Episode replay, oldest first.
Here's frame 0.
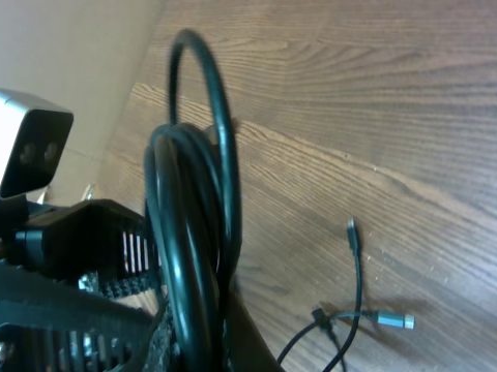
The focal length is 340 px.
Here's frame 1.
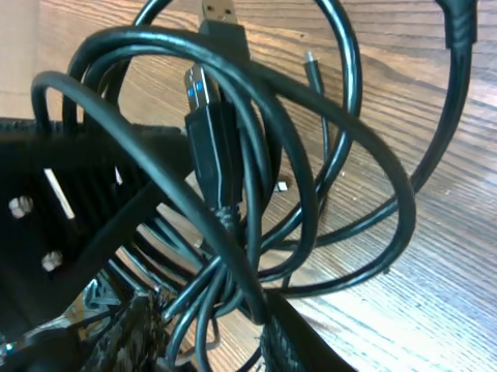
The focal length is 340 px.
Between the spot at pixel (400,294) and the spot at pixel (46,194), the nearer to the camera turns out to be the spot at pixel (46,194).
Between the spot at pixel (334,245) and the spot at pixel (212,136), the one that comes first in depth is the spot at pixel (212,136).
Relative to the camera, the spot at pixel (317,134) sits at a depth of 260 mm.
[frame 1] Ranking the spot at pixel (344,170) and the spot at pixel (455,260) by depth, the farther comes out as the spot at pixel (344,170).
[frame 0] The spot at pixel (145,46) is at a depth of 818 mm.
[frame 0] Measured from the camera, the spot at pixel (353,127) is 380 mm away.
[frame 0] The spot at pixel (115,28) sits 764 mm from the camera.
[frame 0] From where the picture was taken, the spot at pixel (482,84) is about 308 mm away.
